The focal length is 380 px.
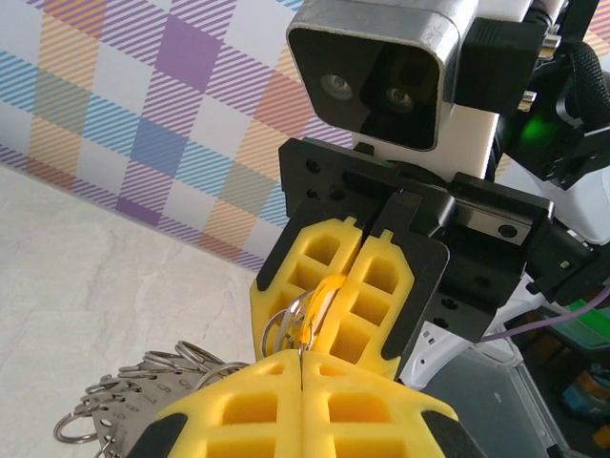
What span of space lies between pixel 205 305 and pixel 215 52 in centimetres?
40.6

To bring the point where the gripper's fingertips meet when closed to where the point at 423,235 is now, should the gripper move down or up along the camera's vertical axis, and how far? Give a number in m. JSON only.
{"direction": "up", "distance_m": 0.034}

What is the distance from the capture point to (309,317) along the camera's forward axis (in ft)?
0.346

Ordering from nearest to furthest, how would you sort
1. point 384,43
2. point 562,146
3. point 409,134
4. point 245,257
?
point 384,43
point 409,134
point 562,146
point 245,257

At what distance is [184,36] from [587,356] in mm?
2741

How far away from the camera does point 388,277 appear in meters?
0.119

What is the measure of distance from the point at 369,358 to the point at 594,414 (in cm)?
286.2

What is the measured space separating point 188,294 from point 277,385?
0.571m

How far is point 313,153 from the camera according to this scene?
0.145 m

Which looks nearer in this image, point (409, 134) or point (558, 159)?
point (409, 134)

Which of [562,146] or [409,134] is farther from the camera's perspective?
[562,146]

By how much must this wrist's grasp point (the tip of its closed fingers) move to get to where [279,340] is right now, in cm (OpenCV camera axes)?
(-0.7, -0.4, 1.4)

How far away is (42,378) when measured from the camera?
0.419m

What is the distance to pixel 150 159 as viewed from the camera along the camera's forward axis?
2.278 ft

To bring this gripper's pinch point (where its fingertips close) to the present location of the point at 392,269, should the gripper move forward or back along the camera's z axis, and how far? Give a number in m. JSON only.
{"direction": "forward", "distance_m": 0.025}

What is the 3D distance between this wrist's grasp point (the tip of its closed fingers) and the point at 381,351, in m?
0.027

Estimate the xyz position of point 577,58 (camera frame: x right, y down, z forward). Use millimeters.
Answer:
(134, -83, 179)

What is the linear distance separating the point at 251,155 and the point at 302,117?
11.5 cm

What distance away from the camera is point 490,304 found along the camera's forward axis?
0.146 meters

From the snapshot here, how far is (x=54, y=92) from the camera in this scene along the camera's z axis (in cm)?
63.8

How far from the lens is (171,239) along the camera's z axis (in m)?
0.694

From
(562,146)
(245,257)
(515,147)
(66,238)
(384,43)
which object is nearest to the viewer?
(384,43)

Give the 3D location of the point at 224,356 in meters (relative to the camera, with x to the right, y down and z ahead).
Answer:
(-0.111, 0.187, 0.553)

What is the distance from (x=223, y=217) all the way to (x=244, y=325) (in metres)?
0.237

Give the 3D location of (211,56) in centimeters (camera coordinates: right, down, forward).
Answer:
(-14.2, -27.8, 59.6)

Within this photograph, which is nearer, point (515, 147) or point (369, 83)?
point (369, 83)

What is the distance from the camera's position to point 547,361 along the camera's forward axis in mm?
2449
